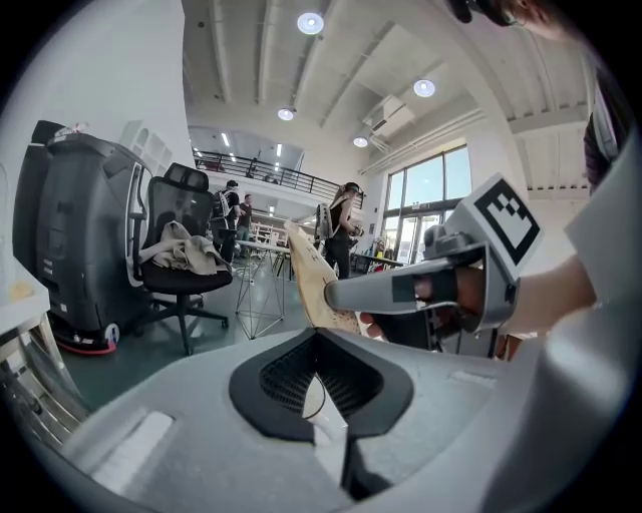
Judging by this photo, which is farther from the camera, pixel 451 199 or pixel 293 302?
pixel 451 199

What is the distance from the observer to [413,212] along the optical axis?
4429mm

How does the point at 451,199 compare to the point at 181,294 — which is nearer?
the point at 181,294

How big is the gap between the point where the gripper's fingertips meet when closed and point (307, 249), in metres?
0.074

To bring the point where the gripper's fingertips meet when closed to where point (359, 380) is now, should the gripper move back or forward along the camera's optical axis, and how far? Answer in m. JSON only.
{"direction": "back", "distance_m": 0.044}

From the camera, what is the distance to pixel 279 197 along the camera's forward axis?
5.475m

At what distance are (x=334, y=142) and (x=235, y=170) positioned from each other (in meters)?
4.245

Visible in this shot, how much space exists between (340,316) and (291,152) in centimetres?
721.5

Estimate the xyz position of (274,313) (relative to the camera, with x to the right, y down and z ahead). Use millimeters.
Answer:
(-428, 593, 1437)

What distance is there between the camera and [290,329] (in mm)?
1215

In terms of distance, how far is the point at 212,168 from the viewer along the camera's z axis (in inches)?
189.84

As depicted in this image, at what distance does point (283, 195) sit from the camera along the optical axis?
549.9 centimetres

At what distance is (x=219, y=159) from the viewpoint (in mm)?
4727

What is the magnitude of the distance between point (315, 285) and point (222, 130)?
299.93 inches

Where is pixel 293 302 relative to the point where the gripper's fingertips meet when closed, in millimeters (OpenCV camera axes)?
(-304, 547, 1728)

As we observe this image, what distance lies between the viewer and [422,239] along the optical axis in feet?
13.355

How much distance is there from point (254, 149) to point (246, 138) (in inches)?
24.13

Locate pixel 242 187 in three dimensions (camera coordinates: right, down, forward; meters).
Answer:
(-2.736, -2.441, 4.976)

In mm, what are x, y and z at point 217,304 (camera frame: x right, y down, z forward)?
(-971, 487, 1284)

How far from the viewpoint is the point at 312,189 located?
5.965m

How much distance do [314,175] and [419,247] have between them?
15.878ft

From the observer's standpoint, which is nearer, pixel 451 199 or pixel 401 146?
pixel 451 199

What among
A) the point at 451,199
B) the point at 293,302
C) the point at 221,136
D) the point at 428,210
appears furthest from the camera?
the point at 221,136

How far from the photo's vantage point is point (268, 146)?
5.468 metres

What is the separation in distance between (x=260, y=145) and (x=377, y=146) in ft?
15.712

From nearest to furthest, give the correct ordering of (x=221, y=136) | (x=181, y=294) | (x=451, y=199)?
(x=181, y=294), (x=451, y=199), (x=221, y=136)

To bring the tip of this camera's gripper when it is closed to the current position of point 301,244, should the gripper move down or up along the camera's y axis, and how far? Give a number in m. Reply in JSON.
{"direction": "up", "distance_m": 0.063}
